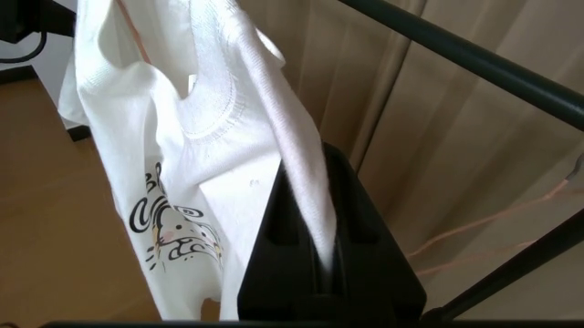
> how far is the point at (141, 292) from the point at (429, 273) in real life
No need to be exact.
1.09 meters.
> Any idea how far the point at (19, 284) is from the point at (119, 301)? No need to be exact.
0.38 meters.
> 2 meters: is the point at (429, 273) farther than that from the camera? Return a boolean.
False
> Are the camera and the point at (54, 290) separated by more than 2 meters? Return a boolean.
False
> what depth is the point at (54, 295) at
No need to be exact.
1.08 meters.
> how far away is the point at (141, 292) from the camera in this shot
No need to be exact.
1.12 meters.
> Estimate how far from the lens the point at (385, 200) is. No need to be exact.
1.04 meters.
